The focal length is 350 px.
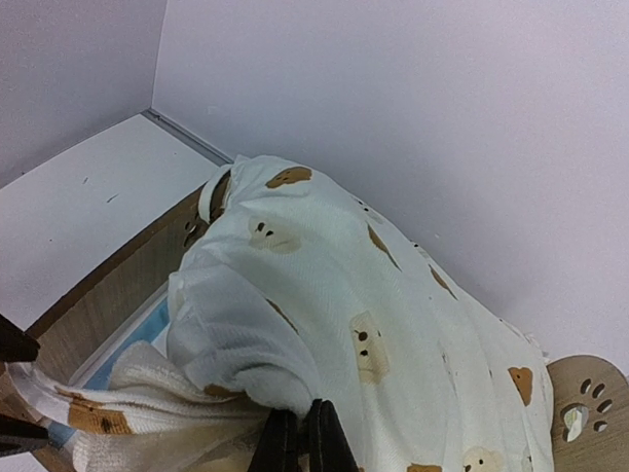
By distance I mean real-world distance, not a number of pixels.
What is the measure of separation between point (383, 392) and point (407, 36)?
1.405 feet

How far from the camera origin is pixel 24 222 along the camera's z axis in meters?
0.386

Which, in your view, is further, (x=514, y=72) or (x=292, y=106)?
(x=292, y=106)

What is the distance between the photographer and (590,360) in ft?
1.032

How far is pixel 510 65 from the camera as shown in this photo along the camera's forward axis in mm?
363

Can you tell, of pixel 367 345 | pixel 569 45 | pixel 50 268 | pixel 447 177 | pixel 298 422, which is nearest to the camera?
pixel 298 422

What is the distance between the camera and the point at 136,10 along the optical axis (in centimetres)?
46.8

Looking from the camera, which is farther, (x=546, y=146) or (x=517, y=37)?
(x=546, y=146)

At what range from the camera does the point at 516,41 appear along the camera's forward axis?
0.343 meters

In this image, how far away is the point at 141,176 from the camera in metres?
0.524

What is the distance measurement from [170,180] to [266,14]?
0.306 meters

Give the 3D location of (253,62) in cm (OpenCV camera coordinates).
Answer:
(-9.8, -28.0, 51.8)

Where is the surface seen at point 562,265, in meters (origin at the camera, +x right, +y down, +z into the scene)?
(0.394, 0.047, 0.465)

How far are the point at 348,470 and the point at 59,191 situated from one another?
0.563m

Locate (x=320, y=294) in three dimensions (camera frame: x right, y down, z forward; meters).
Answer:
(0.003, 0.026, 0.154)

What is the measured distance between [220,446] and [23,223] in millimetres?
491

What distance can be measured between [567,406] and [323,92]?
20.96 inches

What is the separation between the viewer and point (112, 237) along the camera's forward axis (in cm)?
43.6

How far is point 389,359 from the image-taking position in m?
0.156

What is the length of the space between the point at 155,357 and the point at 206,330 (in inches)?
0.80

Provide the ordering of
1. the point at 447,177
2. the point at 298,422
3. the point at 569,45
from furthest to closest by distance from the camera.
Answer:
the point at 447,177 → the point at 569,45 → the point at 298,422

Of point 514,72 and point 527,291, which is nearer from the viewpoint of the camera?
point 514,72

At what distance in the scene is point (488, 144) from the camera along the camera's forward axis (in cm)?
43.2
